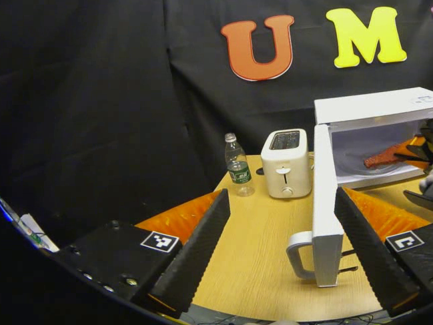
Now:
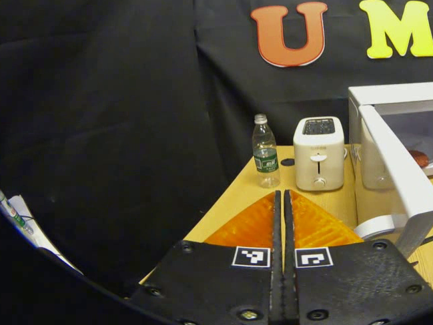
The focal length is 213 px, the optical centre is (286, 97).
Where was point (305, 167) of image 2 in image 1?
[273, 179]
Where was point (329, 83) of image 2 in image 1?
[300, 94]
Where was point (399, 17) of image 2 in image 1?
[366, 24]
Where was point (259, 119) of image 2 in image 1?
[229, 138]
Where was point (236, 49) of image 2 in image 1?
[208, 66]
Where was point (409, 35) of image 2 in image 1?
[376, 42]
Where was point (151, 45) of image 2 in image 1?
[128, 67]
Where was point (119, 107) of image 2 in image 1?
[105, 129]
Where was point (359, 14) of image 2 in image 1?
[326, 24]
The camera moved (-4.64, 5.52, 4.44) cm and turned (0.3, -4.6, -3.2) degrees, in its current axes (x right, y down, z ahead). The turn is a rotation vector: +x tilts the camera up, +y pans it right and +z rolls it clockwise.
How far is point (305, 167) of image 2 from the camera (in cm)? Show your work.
In image 1: (273, 179)
Lens distortion: too large to triangulate
Depth by eye ≈ 45.2 cm
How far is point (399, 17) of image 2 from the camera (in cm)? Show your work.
In image 1: (366, 24)
Lens distortion: too large to triangulate
Depth by eye ≈ 74.8 cm
